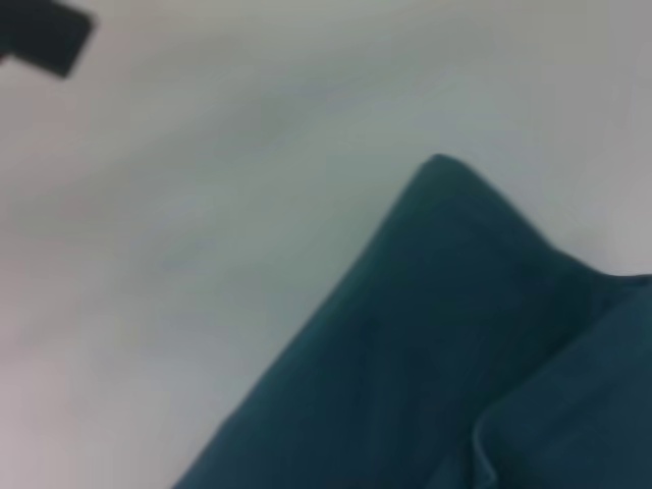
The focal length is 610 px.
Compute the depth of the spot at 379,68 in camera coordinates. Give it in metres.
around 0.341 metres
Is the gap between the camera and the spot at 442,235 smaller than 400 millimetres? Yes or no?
yes
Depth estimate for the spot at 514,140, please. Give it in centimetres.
around 31.5 centimetres
